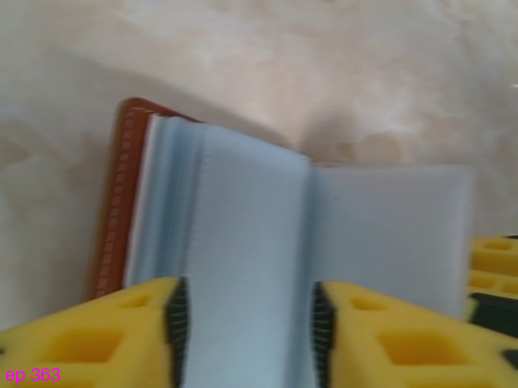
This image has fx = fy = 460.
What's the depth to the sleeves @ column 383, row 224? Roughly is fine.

It's roughly 15 cm from the lens.

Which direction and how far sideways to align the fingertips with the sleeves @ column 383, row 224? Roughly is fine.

Just about 4 cm to the right.

